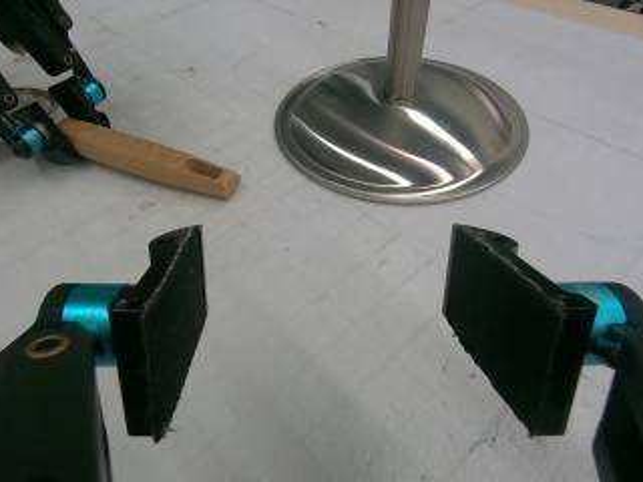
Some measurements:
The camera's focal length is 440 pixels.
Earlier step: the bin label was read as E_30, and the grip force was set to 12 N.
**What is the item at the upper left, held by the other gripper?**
Something with a wooden handle

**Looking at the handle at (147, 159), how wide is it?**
about 2.0 centimetres

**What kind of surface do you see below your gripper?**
It is a flat, whitish surface with some faint marks and smudges.

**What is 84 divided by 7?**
12

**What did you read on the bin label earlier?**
E_30

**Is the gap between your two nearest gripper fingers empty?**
Yes, there is nothing between them.

